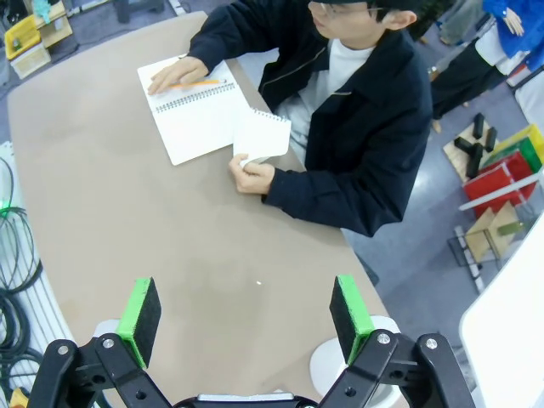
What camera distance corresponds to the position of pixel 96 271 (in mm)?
526

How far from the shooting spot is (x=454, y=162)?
1976 mm

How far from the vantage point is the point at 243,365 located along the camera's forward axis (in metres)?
0.54

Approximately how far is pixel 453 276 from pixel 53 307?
2048 mm

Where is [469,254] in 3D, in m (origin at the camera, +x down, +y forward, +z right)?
(0.286, 1.752, 1.308)

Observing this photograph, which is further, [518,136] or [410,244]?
[518,136]

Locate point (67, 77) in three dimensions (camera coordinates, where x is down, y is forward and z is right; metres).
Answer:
(-0.335, 0.606, -0.512)

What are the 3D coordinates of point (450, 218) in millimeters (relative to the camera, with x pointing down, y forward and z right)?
(45, 1843, 1198)

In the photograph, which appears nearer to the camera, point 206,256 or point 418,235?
point 206,256

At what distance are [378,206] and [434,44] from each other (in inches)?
104.47

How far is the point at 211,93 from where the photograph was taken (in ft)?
2.20

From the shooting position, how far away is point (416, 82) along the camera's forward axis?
51.0cm

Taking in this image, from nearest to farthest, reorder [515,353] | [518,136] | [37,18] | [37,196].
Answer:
[37,196] → [515,353] → [37,18] → [518,136]

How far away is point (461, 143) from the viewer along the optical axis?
1.99 m

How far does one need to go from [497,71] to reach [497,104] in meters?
1.57

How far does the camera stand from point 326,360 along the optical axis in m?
0.54

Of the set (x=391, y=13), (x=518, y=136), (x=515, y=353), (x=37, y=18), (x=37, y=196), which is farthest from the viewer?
(x=518, y=136)

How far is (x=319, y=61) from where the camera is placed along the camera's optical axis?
0.65 meters

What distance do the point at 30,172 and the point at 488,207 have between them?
7.681 ft

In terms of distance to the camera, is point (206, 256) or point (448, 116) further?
point (448, 116)

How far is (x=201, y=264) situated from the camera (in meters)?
0.57

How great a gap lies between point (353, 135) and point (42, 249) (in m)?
0.71

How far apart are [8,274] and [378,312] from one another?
3.031 ft
